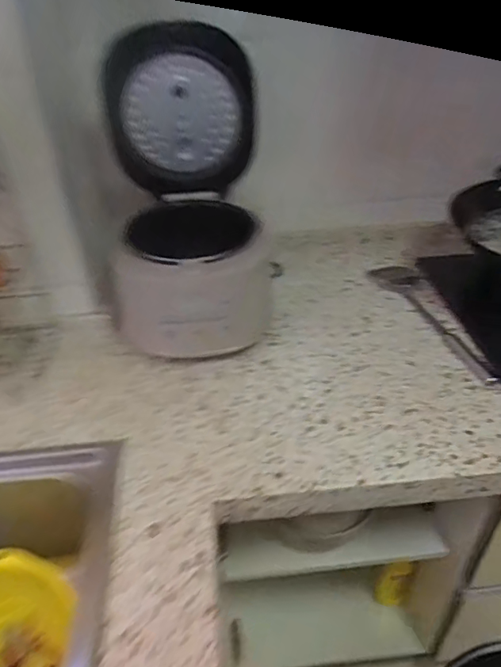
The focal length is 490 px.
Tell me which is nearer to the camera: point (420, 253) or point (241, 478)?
point (241, 478)

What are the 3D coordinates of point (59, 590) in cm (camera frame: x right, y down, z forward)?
(-24.2, 32.5, 62.0)

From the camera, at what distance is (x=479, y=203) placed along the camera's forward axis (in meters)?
0.919

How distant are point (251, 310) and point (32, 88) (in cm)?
41.4

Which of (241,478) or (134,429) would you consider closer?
(241,478)

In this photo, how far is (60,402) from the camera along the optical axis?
2.306 ft

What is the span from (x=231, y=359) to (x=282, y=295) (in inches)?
7.12

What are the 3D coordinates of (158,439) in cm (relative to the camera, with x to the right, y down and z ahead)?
(-11.9, 13.8, 64.0)

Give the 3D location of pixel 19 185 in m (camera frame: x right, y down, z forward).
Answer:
(-0.310, -0.199, 0.660)

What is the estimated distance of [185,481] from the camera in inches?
23.05

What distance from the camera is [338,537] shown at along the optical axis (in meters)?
0.829

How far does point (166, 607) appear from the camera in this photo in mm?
466

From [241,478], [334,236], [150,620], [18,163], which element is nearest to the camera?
[150,620]

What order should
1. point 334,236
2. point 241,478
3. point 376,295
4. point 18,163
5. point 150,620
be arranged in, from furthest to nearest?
point 334,236, point 376,295, point 18,163, point 241,478, point 150,620

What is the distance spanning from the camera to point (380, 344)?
78.1 centimetres

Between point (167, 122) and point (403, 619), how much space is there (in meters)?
1.069

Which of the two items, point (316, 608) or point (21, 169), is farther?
point (316, 608)

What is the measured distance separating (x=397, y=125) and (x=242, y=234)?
28.7 cm

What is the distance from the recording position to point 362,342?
78.6 centimetres

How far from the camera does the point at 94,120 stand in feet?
2.520

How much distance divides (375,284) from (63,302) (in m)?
0.544

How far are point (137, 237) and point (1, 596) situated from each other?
1.936ft

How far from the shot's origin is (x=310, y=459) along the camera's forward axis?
0.606m
